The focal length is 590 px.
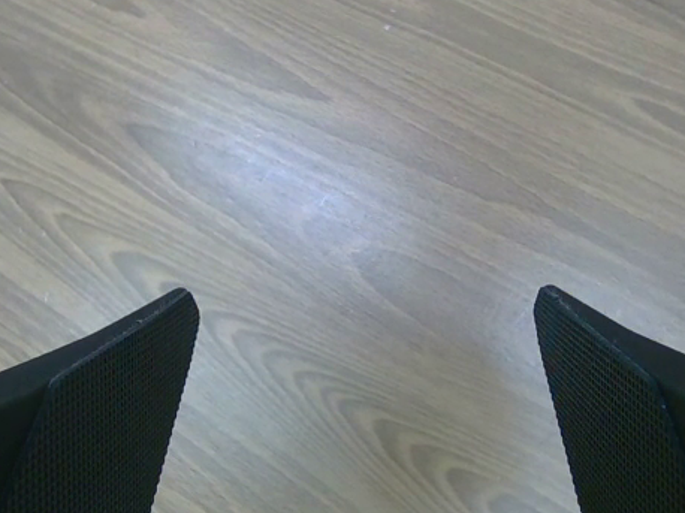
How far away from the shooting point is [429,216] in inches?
11.97

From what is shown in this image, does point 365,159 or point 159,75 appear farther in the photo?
point 159,75

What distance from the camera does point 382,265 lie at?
1.002ft

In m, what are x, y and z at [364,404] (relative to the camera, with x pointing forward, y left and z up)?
(0.297, -0.011, -0.073)

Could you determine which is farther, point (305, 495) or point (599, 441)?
point (305, 495)

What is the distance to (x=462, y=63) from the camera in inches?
12.33

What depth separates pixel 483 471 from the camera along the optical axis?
0.280 meters

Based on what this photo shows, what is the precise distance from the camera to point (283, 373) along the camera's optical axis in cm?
30.8

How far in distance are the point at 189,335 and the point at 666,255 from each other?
0.235 m

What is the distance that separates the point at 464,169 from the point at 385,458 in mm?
151

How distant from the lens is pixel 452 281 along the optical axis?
29.6 cm

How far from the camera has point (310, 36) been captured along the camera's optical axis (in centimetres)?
33.5

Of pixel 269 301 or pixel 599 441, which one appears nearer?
pixel 599 441

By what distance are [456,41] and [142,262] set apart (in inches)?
8.40

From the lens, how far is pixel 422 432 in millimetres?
289

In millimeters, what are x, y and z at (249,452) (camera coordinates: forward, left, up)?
(305, 47, -98)

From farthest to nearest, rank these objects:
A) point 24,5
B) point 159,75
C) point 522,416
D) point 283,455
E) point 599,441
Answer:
point 24,5
point 159,75
point 283,455
point 522,416
point 599,441

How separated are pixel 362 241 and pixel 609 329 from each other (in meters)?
0.206

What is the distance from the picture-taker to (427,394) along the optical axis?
11.45 inches

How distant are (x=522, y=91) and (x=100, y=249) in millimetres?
250

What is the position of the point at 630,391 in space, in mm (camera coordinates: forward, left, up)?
(90, -45, -21)

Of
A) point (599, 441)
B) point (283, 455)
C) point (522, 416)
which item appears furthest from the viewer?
point (283, 455)

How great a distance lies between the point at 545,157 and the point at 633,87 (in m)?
0.060
